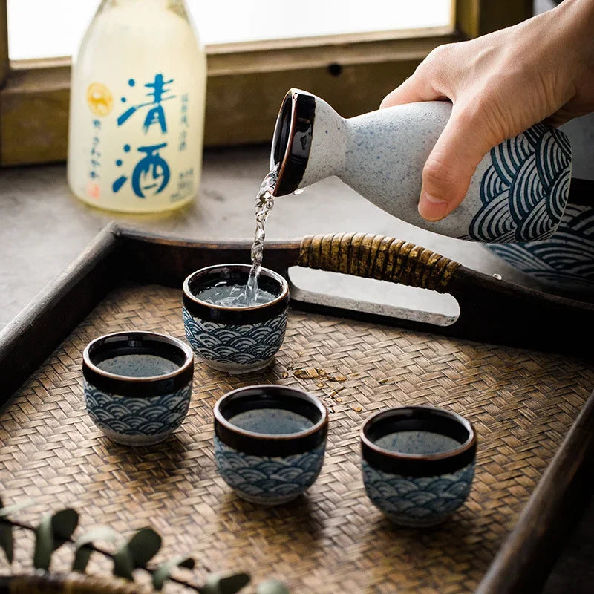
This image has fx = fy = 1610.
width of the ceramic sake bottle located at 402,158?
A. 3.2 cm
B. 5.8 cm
B
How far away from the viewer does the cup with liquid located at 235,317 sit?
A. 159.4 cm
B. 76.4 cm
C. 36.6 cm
B
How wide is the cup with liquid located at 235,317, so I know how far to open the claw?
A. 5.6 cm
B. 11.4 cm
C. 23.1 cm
A
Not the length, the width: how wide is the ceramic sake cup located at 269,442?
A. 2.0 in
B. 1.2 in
A
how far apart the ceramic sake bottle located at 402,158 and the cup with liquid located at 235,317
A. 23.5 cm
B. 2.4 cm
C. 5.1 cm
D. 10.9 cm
D
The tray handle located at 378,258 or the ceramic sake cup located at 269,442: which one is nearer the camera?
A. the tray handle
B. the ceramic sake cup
B
